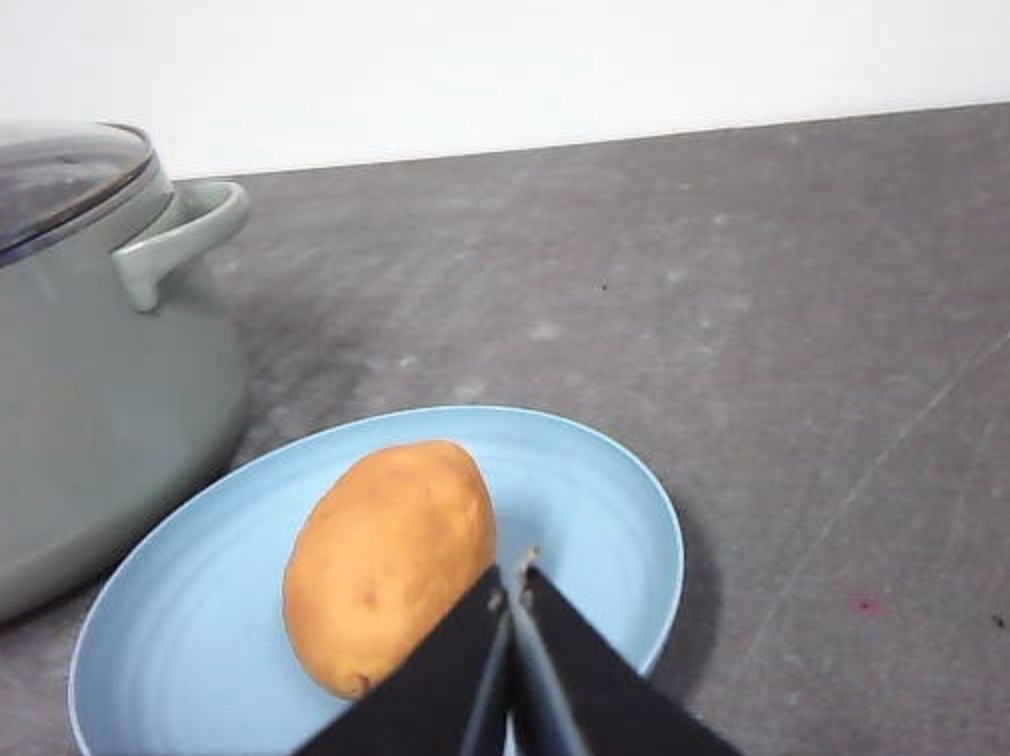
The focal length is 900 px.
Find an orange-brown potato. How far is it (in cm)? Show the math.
Pixel: (397, 543)
Opposite edges: (297, 652), (471, 458)
Span in pixels = √((471 - 297)² + (652 - 458)²) = 261 px
True span ≈ 8.1 cm
Depth = focal length · true span / span in pixels = 900 · 8.1 / 261 = 27.9 cm
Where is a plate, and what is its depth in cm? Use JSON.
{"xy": [187, 673], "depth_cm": 30.2}
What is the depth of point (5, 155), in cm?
42.7
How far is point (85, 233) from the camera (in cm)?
31.7
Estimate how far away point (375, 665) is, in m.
0.248
